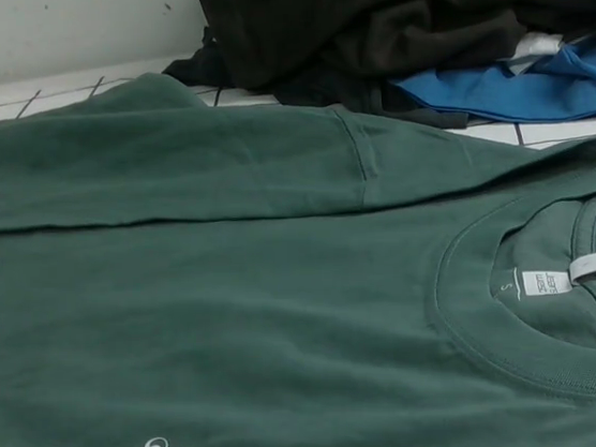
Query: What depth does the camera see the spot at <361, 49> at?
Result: 59.1 centimetres
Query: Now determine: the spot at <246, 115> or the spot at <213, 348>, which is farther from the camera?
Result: The spot at <246, 115>
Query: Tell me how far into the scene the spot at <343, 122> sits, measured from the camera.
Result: 54.3 centimetres
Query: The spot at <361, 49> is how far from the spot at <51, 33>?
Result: 28.9 centimetres
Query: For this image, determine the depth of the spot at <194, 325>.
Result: 43.4 centimetres
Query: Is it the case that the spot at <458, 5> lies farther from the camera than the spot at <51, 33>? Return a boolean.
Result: False
